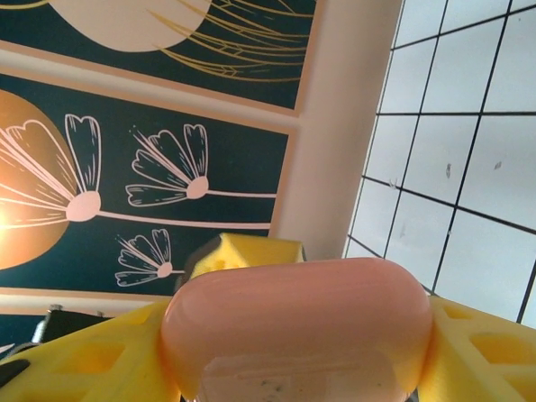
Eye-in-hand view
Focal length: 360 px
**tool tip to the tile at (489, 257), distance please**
Estimated at 30.8 centimeters.

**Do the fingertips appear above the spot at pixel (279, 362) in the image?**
Yes.

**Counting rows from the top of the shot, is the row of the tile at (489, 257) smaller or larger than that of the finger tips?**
The row number is smaller for the tile at (489, 257).

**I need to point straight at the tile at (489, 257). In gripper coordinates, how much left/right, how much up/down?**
It's 18.8 centimeters right and 13.4 centimeters down.

